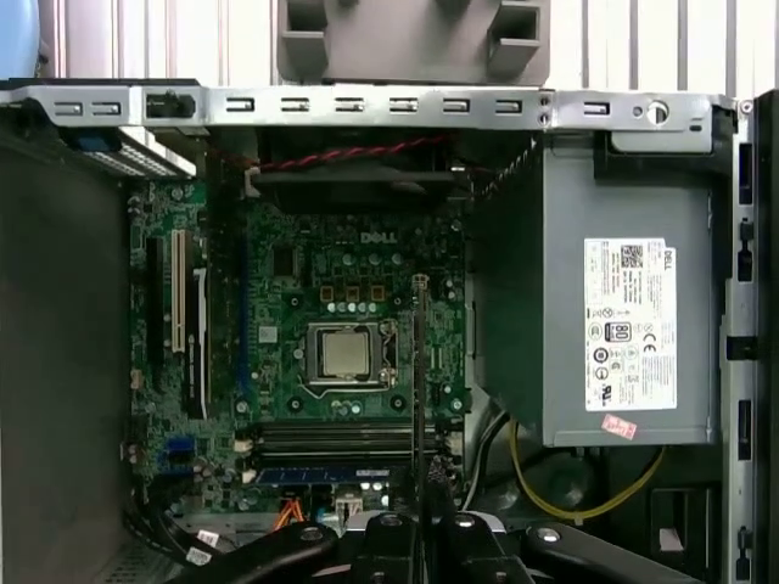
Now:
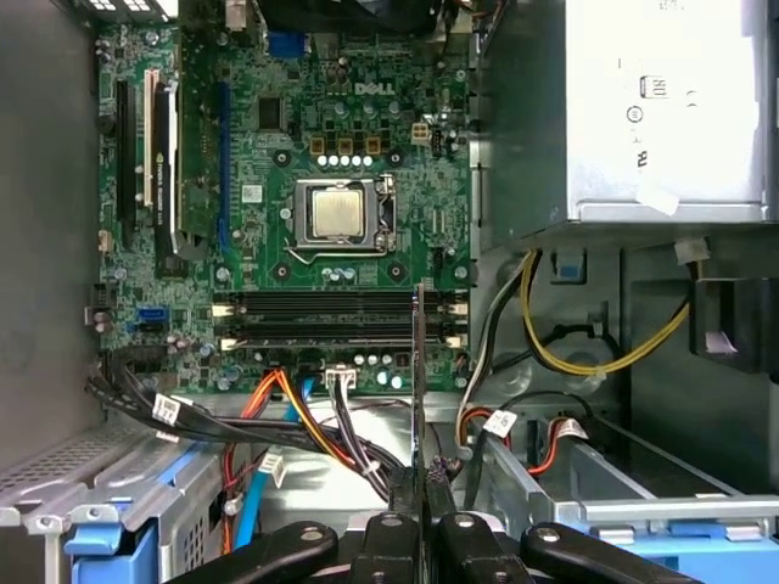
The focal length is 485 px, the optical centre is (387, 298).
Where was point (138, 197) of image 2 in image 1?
[166, 343]
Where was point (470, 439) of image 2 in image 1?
hidden
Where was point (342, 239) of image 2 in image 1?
[350, 376]
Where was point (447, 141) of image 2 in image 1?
[444, 288]
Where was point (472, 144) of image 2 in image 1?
[467, 284]
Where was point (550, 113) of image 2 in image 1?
[531, 338]
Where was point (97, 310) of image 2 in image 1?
[131, 443]
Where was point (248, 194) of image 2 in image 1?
[265, 334]
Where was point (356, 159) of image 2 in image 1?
[361, 306]
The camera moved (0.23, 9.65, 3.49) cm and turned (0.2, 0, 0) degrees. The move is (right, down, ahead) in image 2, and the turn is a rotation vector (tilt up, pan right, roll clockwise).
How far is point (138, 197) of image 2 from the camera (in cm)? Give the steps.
In image 1: (166, 343)
Lens distortion: small
With the camera's turn undone = (166, 343) rotated by (-0.2, 0, 0) degrees = (166, 345)
Shift in y = 345 − 197 = 148 px
Pixels from centre = 345 − 298 = 47 px
Depth = (focal length × move down − pixels from centre × move ahead) ÷ shift = (485 × 9.65 − 47 × 3.49) ÷ 148 = (4680.25 − 164.03) ÷ 148 = 4516.22 ÷ 148 = 30.5 cm
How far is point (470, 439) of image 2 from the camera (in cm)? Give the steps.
In image 1: hidden, so can't triangulate
Depth by eye ≈ 30.6 cm
